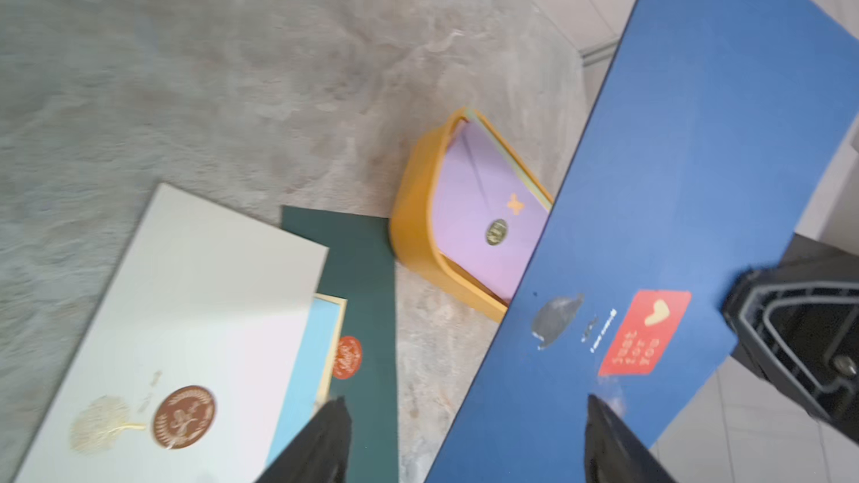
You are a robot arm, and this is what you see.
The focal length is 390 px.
Could you check whether the lilac envelope @ (485,208) is right or left of the gripper in this image?
Right.
Is the gripper to the left or right of the dark green envelope @ (359,270) in the image?
Right.
